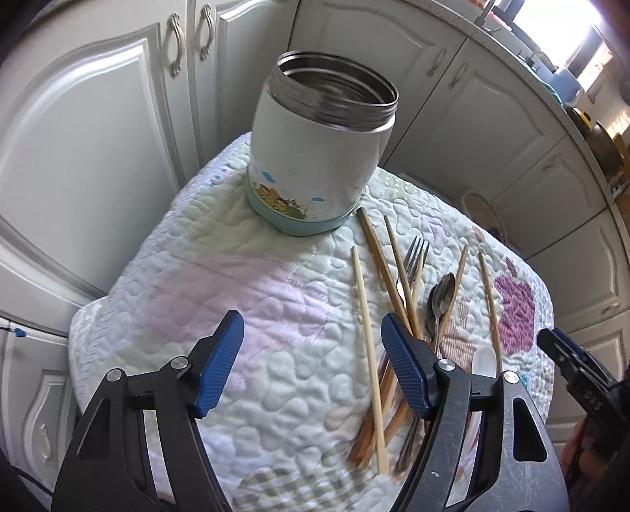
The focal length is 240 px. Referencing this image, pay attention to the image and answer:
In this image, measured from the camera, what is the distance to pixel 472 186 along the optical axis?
757 millimetres

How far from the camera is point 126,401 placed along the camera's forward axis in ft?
0.167

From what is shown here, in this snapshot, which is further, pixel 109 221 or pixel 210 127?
pixel 210 127

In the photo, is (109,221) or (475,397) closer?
(475,397)

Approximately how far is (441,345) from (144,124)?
18.41 inches

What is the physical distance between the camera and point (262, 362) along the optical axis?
6.37 inches

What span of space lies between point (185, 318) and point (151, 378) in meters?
0.101

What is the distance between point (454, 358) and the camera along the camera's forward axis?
196 millimetres

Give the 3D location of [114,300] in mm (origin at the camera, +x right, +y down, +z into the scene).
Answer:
(-162, 35, 149)

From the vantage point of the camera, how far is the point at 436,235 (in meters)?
0.246

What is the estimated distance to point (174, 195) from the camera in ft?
1.440

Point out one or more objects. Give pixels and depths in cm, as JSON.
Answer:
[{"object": "quilted cloth", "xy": [221, 299], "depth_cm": 17.2}, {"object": "metal spoon", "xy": [440, 299], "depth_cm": 20.2}, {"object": "white insulated jar", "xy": [315, 158], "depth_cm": 13.5}, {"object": "metal fork", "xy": [414, 256], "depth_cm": 22.2}]

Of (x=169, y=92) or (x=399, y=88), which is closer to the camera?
(x=169, y=92)

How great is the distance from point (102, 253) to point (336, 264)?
35.2cm

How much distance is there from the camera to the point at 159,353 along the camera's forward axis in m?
0.144

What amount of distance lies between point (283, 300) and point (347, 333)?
0.188 feet

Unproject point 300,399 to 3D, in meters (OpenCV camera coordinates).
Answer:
(-0.008, 0.104, 0.156)

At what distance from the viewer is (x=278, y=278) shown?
190mm
